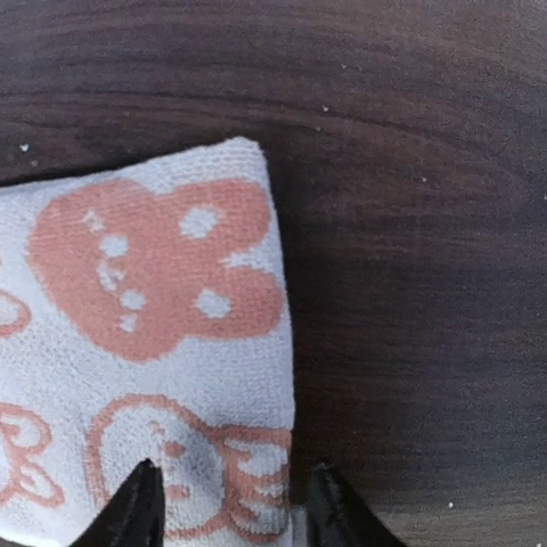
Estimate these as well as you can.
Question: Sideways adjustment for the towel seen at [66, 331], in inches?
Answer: left: 1.9 inches

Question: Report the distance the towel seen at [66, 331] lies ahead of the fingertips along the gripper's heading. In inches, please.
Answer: ~1.0 inches

